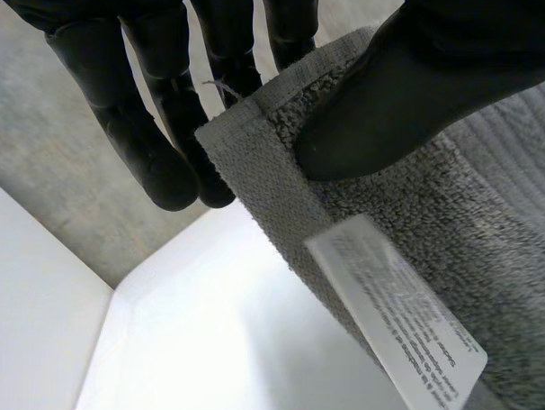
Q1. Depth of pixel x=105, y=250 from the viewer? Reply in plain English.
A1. From the look of it, pixel x=105, y=250 is 61.0cm from the camera.

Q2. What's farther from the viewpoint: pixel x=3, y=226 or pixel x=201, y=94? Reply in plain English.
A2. Of pixel x=3, y=226 and pixel x=201, y=94, the camera is farther from pixel x=201, y=94.

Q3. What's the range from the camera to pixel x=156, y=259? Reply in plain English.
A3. The depth at pixel x=156, y=259 is 57.6cm.

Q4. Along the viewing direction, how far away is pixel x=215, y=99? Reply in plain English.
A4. The distance from the camera to pixel x=215, y=99 is 59.1cm.

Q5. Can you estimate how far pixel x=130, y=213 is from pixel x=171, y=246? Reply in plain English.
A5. Pixel x=130, y=213 lies at a distance from pixel x=171, y=246 of about 9.5cm.

